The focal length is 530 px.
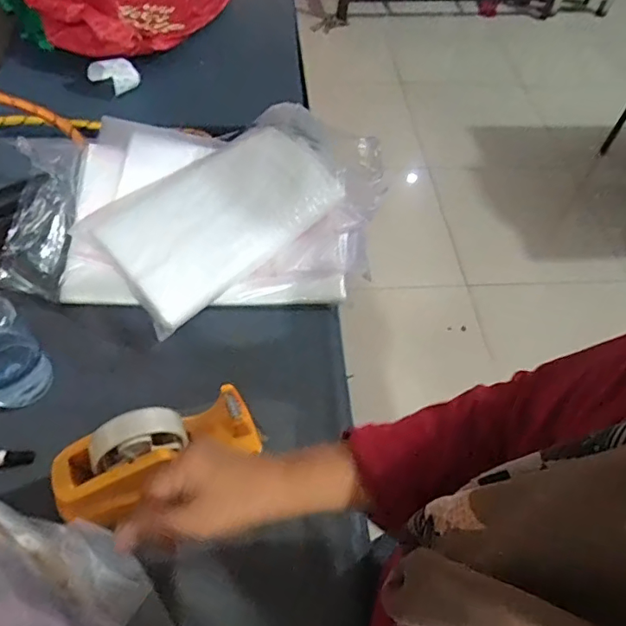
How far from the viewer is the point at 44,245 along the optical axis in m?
0.67

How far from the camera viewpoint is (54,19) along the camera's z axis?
983mm

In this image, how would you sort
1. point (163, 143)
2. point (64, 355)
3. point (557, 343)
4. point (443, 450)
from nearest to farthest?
1. point (443, 450)
2. point (64, 355)
3. point (163, 143)
4. point (557, 343)

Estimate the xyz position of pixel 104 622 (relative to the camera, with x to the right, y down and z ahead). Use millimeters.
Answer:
(-183, 271, 463)

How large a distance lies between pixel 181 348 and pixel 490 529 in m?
0.46

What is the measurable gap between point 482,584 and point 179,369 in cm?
46.6

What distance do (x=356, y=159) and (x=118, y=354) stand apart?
41.9 cm

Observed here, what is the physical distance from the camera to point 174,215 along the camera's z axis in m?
0.69

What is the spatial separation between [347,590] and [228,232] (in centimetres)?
44.4

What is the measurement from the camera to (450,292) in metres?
1.84

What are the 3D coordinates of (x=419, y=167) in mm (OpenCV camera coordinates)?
(450, -613, 2221)

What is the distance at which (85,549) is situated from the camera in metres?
0.49

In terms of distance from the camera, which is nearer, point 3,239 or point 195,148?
point 3,239

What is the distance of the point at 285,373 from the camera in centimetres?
64.9

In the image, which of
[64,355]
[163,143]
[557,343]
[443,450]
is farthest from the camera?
[557,343]

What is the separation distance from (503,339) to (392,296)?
0.50 meters

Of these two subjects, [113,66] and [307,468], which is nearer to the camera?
[307,468]

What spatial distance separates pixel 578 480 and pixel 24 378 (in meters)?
0.58

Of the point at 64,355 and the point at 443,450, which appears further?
the point at 64,355

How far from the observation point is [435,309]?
179.6 centimetres

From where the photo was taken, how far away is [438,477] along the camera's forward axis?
0.37m

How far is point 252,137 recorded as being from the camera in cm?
76.8

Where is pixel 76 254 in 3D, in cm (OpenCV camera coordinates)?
(-30.6, -7.6, 68.3)
